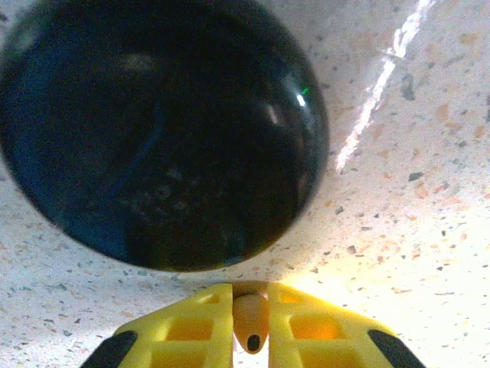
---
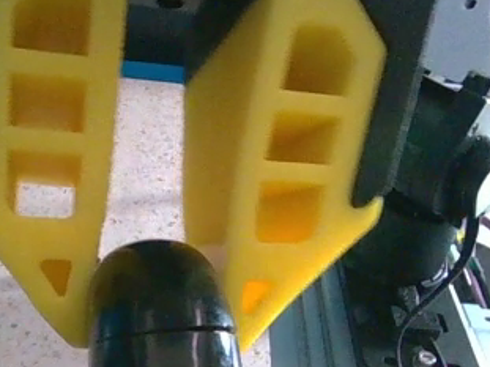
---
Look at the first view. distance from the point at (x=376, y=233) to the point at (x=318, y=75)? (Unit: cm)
Around 4.5 centimetres.
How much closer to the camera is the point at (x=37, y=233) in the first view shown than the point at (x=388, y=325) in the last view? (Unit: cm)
30.7 centimetres.
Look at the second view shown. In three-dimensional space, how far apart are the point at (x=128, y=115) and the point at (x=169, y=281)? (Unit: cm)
Around 50.0 centimetres.
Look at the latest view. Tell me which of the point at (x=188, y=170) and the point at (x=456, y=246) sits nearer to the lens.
The point at (x=188, y=170).
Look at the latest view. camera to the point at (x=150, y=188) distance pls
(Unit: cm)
Around 47.7 centimetres.
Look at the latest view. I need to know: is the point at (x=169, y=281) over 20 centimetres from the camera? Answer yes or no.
No.
